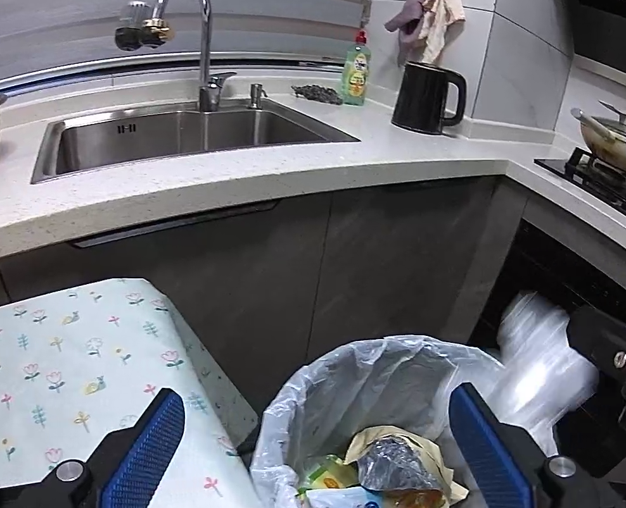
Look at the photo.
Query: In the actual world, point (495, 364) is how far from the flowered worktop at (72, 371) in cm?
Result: Close to 38.6 centimeters.
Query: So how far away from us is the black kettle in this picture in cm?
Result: About 84.6 centimeters.
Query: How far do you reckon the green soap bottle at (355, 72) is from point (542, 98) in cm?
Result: Looks like 63.9 centimeters.
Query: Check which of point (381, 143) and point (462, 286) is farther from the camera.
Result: Point (462, 286) is further.
